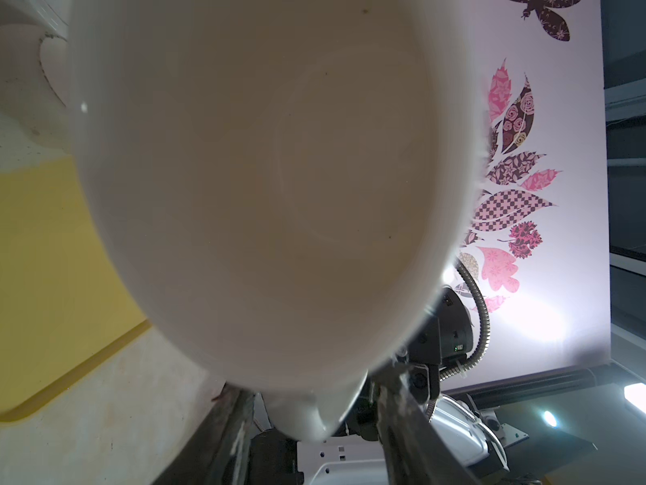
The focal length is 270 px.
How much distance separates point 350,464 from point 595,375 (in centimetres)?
74.5

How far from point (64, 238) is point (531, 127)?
85.5 centimetres

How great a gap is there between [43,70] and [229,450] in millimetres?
260

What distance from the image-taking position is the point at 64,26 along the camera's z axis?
0.218 meters

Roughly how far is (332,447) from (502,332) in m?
0.558

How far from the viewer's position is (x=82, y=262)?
0.933ft

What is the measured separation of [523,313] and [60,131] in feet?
3.008

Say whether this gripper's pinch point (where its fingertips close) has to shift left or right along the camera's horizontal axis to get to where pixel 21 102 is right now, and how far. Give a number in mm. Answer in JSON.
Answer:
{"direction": "left", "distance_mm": 204}

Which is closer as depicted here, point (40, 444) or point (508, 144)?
point (40, 444)

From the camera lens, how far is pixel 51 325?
0.242 meters

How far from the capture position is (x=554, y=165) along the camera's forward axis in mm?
644

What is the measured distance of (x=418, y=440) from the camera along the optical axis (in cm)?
6.8

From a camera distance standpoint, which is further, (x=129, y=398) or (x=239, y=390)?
(x=129, y=398)

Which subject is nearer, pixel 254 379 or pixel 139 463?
pixel 254 379

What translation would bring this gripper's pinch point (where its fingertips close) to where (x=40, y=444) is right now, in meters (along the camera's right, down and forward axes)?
(-0.229, 0.108, 0.125)

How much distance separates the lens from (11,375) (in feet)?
0.681

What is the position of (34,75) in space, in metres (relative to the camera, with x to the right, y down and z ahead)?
(-0.199, -0.107, 0.174)

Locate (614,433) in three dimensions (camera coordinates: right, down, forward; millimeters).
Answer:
(740, 456, 742)

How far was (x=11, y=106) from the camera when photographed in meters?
0.175

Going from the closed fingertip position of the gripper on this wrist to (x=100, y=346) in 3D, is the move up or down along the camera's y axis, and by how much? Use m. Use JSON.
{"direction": "down", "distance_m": 0.058}

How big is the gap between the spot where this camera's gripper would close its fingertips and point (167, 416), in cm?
39.1

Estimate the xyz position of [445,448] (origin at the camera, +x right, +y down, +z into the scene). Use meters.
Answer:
(0.028, 0.045, 0.066)

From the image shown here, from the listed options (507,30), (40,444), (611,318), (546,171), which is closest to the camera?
(40,444)

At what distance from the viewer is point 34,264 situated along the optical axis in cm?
23.6

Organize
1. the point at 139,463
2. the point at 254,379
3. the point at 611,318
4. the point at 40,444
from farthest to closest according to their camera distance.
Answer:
1. the point at 611,318
2. the point at 139,463
3. the point at 40,444
4. the point at 254,379

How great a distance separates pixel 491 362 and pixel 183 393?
74.1 cm

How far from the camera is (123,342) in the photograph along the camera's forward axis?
313 mm
